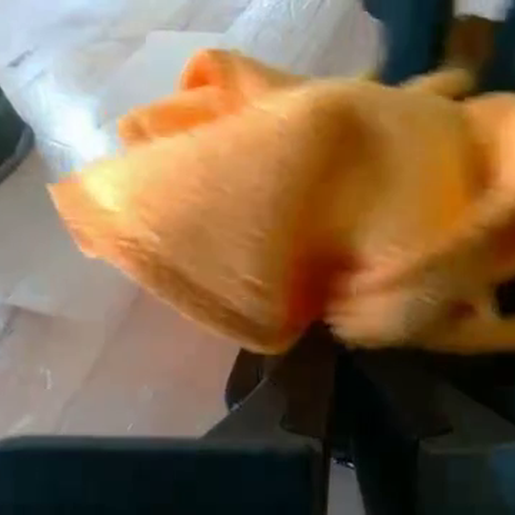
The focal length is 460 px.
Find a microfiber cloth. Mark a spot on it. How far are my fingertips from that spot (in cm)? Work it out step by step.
Where the fingertips would meet: at (333, 342), depth ≈ 11.0 cm
Microfiber cloth: at (339, 200), depth ≈ 8.8 cm
Forward = object depth - fingertip depth = 8.8 - 11.0 = -2.2 cm
Right of the fingertips ≈ -0.1 cm
Down from the fingertips ≈ -3.1 cm
Straight-line distance = √(forward² + right² + down²) = √((-2.2)² + (-0.1)² + (-3.1)²) = 3.8 cm
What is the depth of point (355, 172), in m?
0.09
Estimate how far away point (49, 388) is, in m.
0.13
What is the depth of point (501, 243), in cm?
8.9
